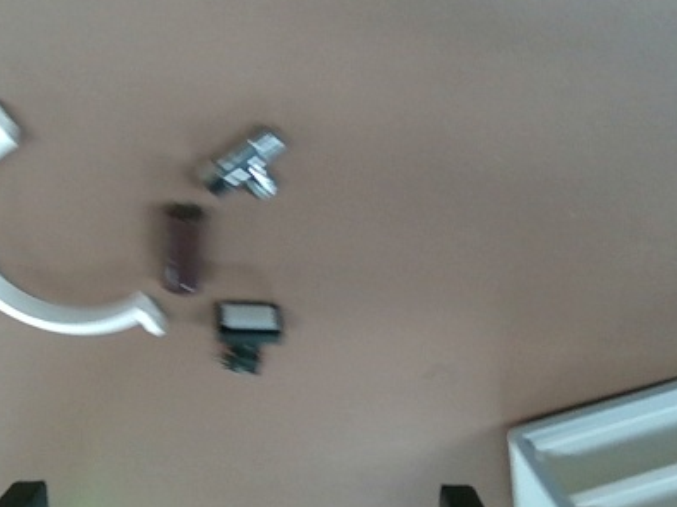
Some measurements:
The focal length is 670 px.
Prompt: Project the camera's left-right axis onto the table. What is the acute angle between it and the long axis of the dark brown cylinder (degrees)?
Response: 83°

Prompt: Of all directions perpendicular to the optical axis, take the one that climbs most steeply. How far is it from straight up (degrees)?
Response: 59°

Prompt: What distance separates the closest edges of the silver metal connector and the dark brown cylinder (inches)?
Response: 0.7 inches

